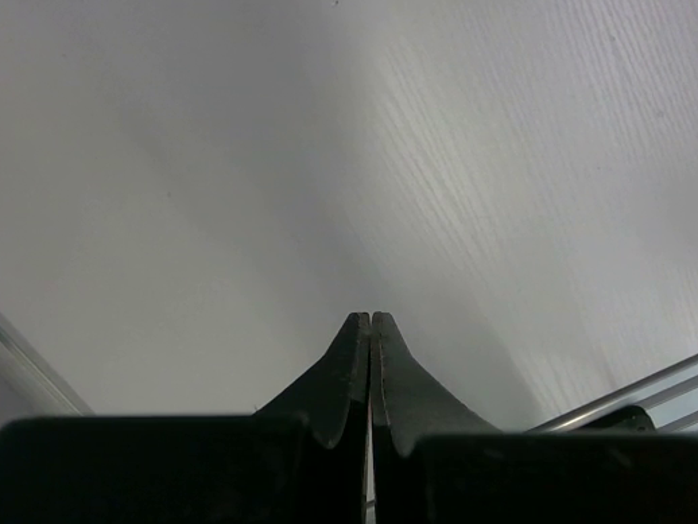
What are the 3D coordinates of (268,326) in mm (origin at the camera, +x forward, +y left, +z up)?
(331, 50, -40)

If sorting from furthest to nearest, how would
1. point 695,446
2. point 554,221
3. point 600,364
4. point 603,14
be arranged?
point 600,364, point 554,221, point 603,14, point 695,446

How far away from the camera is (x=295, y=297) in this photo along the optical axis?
1.060 ft

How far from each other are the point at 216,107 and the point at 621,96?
0.714 ft

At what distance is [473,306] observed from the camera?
1.072 ft

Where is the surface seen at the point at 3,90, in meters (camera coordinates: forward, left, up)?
(0.276, 0.179, 0.089)

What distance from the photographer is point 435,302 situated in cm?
32.5

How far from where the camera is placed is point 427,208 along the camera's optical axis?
0.302m

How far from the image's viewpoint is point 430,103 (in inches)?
10.97

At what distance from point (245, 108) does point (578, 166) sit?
0.187 m

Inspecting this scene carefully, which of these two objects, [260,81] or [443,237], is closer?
[260,81]

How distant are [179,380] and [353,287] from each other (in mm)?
132

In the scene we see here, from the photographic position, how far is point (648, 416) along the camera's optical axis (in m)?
0.358

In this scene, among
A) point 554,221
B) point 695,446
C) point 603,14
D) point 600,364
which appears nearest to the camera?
point 695,446

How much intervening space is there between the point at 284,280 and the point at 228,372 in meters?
0.077

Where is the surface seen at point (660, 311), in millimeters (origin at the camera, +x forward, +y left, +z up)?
(330, -201, -32)

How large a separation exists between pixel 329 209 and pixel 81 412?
0.221 m

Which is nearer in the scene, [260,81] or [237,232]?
[260,81]

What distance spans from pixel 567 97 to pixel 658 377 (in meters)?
0.205

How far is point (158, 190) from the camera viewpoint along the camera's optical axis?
0.297 metres

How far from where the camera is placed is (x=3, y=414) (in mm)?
365

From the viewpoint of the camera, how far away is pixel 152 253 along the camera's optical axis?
1.023ft
